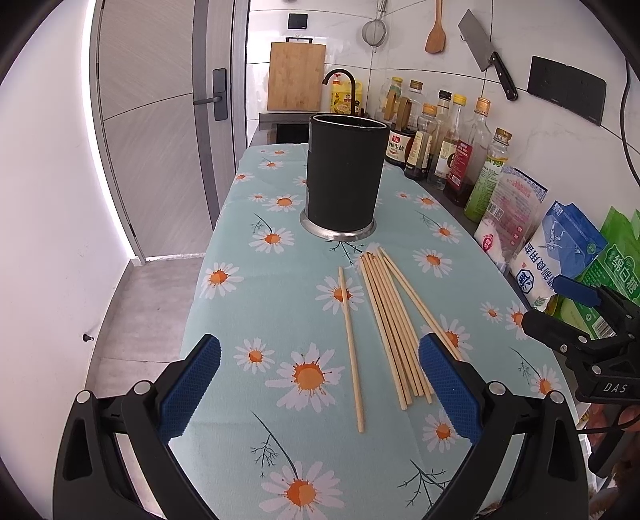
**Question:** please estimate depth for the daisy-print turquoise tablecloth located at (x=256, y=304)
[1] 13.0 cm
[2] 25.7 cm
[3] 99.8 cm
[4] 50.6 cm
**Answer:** 2

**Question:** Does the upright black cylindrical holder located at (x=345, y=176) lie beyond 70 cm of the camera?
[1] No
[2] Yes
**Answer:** 1

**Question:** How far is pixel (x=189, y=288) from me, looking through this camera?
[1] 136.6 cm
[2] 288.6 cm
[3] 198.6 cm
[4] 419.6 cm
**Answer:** 1

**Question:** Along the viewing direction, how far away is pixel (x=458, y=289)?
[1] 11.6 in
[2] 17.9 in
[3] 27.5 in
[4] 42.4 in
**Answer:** 1

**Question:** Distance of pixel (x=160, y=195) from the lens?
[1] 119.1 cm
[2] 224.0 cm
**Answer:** 1

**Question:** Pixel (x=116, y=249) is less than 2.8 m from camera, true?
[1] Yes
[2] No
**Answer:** 1

